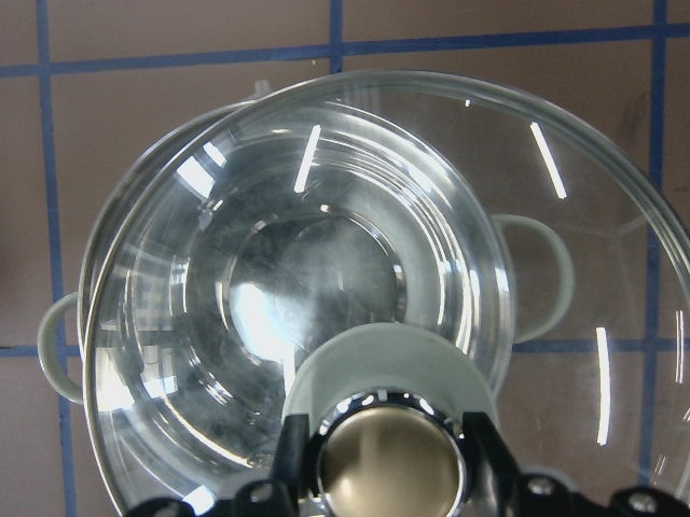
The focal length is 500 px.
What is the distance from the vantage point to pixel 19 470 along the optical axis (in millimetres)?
435

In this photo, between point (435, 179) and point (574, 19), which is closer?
point (435, 179)

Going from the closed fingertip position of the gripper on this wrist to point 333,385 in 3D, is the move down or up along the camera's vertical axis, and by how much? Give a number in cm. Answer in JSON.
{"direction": "up", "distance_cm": 2.0}

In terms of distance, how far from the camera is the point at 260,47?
395 millimetres

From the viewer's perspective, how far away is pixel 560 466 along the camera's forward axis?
15.54 inches

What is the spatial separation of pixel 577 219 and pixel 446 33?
0.174 m

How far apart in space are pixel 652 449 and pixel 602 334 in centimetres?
10.0

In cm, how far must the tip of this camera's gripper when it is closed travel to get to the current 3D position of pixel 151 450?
11.8

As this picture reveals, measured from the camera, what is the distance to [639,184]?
18.3cm

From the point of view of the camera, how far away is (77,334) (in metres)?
0.423

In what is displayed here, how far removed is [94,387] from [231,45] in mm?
294

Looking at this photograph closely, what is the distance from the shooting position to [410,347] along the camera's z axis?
0.159 meters

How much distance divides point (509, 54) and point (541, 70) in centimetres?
2.7

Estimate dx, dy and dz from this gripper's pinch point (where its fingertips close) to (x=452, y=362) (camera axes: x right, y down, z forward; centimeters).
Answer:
(2.2, -2.5, 0.1)

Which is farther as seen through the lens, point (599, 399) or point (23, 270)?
point (23, 270)

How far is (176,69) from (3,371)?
0.300m

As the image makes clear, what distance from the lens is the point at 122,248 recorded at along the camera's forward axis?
202 millimetres

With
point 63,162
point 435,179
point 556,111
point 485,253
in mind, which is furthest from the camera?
point 63,162

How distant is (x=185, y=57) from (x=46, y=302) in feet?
0.778

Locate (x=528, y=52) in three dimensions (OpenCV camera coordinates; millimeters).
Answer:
(135, -154, 378)

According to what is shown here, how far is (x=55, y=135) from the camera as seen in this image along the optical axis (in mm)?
414

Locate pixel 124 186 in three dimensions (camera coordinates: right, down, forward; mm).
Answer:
(-106, -32, 232)

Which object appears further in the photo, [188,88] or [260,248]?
[188,88]

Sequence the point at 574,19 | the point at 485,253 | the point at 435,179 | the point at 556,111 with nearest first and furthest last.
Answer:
the point at 556,111, the point at 435,179, the point at 485,253, the point at 574,19

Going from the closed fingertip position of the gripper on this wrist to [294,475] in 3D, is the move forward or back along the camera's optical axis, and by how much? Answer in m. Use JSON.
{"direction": "back", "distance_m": 0.039}

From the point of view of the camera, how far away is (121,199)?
211 millimetres

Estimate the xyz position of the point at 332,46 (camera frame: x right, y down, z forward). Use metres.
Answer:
(-0.015, -0.163, 0.390)
